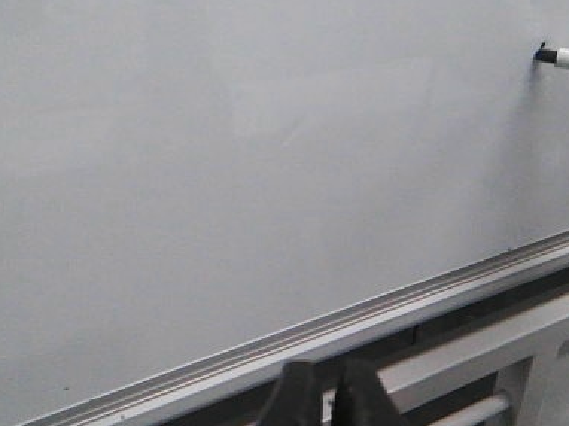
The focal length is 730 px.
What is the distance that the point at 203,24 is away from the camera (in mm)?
194

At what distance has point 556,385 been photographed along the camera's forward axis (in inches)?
16.45

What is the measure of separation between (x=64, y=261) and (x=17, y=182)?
29 mm

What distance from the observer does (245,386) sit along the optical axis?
0.267 m

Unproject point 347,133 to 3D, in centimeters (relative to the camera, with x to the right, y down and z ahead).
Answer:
(2.1, -2.6, 23.8)

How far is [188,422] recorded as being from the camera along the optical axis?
0.286 metres

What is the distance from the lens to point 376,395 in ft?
0.323

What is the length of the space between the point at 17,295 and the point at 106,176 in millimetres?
42

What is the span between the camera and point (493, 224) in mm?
300

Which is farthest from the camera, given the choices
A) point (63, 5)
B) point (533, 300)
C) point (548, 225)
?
point (533, 300)

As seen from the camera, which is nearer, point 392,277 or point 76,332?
point 76,332

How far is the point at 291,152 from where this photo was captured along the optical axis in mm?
230

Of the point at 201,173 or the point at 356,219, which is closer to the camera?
the point at 201,173

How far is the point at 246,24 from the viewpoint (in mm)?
200

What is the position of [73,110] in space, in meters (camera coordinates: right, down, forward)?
(-0.053, -0.026, 0.190)

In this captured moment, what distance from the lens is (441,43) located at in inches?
9.37

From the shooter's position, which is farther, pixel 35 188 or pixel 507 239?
pixel 507 239

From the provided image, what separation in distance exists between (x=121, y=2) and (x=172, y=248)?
0.252ft

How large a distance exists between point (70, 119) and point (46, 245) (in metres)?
0.037

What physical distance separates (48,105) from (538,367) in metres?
0.289

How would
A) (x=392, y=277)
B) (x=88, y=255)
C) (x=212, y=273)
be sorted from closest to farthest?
1. (x=88, y=255)
2. (x=212, y=273)
3. (x=392, y=277)

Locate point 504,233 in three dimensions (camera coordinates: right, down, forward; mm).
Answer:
(93, 9, 306)
